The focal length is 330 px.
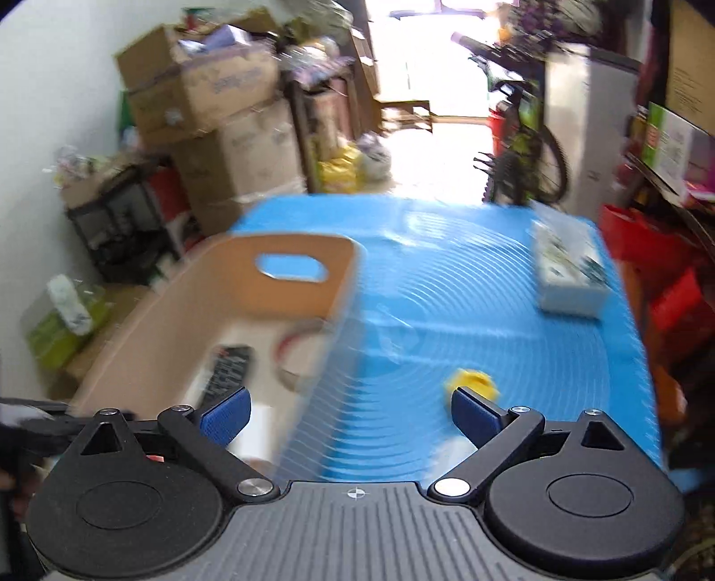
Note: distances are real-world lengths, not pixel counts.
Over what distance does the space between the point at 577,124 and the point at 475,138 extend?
136.3 centimetres

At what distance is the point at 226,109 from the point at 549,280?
950mm

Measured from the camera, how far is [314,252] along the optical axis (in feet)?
1.121

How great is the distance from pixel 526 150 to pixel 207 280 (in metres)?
0.916

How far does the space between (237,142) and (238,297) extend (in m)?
0.732

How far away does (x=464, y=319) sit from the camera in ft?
1.238

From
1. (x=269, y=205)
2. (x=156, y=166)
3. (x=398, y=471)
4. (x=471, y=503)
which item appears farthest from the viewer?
(x=156, y=166)

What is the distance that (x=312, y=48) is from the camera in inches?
43.85

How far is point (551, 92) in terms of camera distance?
1268mm

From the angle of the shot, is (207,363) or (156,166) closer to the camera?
(207,363)

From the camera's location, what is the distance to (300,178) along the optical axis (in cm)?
124.4

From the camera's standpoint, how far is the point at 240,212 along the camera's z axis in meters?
0.998

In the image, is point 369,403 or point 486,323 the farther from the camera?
point 486,323

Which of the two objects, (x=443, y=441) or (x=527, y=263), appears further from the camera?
(x=527, y=263)

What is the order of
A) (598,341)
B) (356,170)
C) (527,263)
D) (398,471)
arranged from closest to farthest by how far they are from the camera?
(398,471), (598,341), (527,263), (356,170)

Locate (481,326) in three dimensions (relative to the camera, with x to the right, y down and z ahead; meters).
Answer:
(0.142, 0.014, 0.365)

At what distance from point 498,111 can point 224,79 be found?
165.1cm

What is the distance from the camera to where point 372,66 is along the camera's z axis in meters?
1.642

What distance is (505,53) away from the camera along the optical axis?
0.879m

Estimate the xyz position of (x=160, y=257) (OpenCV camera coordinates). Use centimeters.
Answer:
(-70.9, -20.4, 103.4)

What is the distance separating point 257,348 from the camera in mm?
385

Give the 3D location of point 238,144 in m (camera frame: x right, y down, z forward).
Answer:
(-0.367, -0.524, 0.886)

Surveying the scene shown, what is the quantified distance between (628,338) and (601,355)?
5.8 centimetres
